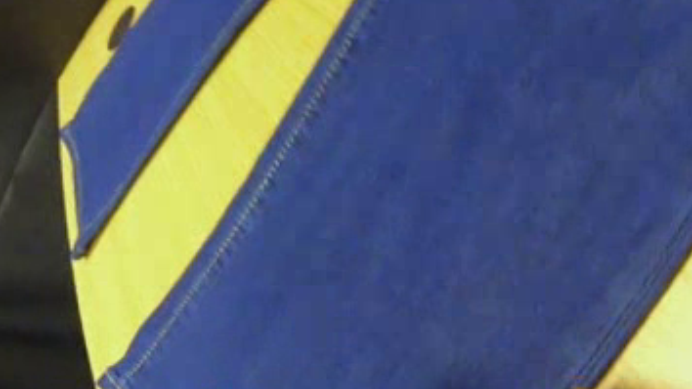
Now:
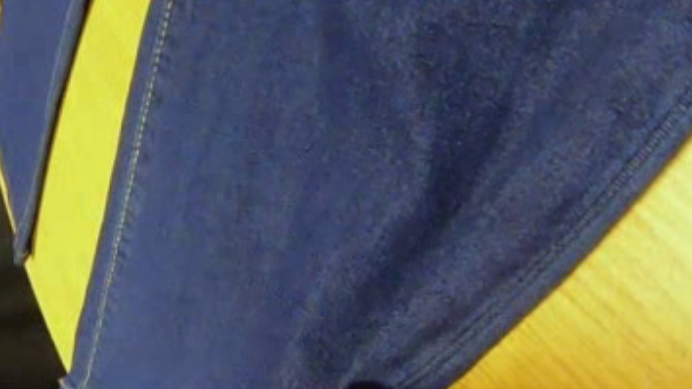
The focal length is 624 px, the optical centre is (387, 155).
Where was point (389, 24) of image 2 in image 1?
[482, 94]
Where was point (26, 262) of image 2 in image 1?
[76, 265]
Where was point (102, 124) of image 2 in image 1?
[211, 150]
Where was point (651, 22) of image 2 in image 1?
[638, 100]
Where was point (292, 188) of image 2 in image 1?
[385, 195]
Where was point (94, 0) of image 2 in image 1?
[226, 59]
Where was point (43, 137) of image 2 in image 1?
[136, 162]
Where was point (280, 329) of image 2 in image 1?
[347, 294]
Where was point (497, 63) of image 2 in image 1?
[546, 120]
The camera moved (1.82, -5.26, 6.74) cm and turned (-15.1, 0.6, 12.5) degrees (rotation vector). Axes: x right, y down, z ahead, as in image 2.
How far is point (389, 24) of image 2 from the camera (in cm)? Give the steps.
Match in image 1: (482, 94)
Lens distortion: too large to triangulate
Estimated depth ≈ 13.4 cm
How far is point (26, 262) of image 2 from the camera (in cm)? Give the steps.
Match in image 1: (76, 265)
Lens distortion: too large to triangulate
Estimated depth ≈ 37.2 cm
